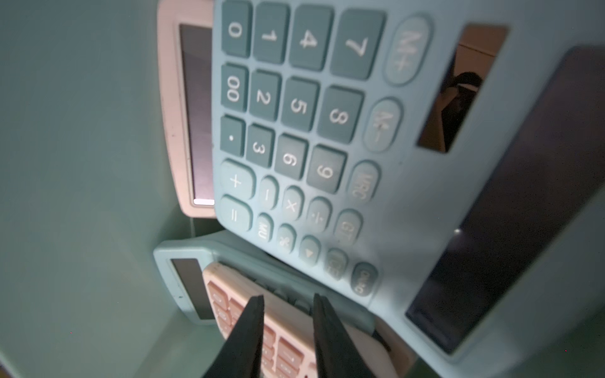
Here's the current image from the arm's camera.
[request] Need to align with the blue calculator near (311, 131): what's my horizontal and vertical correction?
[reply] Right: 0.008 metres / up: 0.068 metres
[request] In the direction the fingers point, how far is the blue calculator near (311, 131) ahead of the jaws?
[reply] Roughly 0.025 metres
